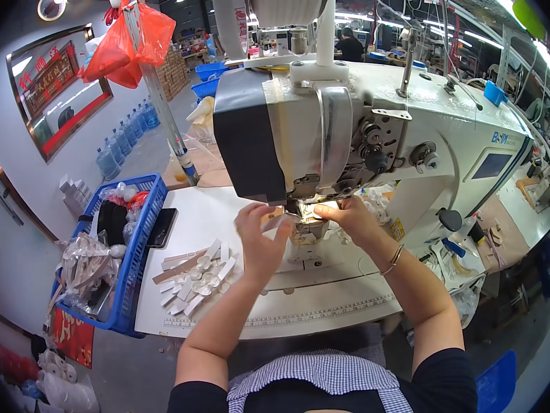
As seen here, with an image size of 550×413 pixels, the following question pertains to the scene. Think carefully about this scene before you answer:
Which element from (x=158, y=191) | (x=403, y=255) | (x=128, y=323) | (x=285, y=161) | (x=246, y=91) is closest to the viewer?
(x=246, y=91)

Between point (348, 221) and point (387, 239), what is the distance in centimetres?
7.2

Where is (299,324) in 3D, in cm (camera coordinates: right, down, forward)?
(5.3, 25.4, 40.3)

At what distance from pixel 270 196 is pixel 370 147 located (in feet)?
0.404

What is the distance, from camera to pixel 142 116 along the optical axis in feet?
9.350

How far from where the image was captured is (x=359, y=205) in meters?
0.336

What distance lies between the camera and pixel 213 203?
0.719m

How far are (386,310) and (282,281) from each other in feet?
0.863

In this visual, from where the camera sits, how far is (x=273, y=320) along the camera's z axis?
41.5cm

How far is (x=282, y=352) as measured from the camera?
1.695 feet

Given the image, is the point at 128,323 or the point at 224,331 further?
the point at 128,323

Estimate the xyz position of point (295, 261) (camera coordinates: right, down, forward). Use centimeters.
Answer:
(4.9, 12.8, 48.4)

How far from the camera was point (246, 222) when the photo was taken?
0.342 meters

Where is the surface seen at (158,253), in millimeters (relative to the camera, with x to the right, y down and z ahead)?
(-352, 142, 557)

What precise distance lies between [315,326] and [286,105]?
41.9 cm

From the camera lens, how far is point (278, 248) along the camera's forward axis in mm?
334

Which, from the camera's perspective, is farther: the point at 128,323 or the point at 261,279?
the point at 128,323

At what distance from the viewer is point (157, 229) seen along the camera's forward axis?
0.616m

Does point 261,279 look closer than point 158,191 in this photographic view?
Yes

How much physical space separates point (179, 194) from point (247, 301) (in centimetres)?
54.4

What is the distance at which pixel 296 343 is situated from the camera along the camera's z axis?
49.9 centimetres

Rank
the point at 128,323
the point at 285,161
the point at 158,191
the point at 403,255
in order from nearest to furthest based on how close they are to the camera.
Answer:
the point at 285,161 → the point at 403,255 → the point at 128,323 → the point at 158,191

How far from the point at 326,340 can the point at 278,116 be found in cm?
57.7
